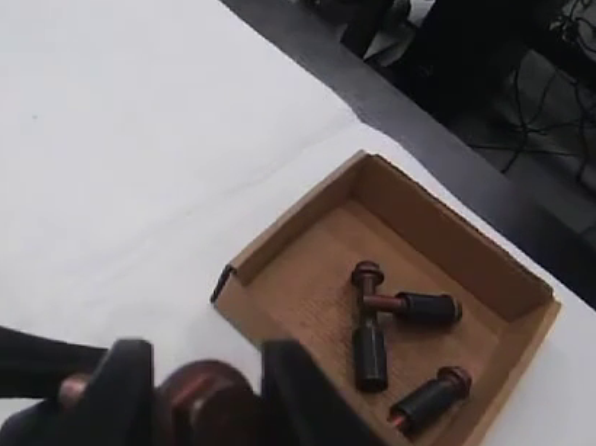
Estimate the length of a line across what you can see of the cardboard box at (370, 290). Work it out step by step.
True size: about 15.5 cm
Endpoints: (280, 220), (506, 396)
Size in pixels = sqrt((506 - 280)^2 + (396 - 220)^2) = 286 px
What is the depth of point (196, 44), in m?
0.574
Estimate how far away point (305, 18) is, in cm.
64.0
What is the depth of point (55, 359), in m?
0.174
